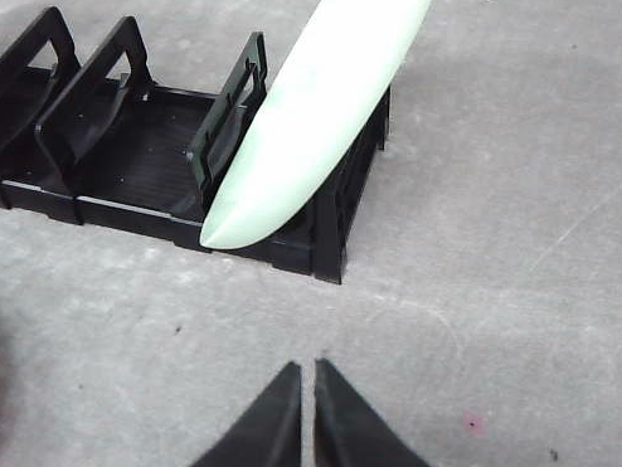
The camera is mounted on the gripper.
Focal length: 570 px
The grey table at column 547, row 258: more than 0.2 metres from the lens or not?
Yes
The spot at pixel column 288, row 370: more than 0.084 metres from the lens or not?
Yes
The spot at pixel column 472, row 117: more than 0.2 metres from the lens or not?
Yes
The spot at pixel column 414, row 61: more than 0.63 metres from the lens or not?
No
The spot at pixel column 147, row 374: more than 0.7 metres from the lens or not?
No
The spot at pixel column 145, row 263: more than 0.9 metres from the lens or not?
No
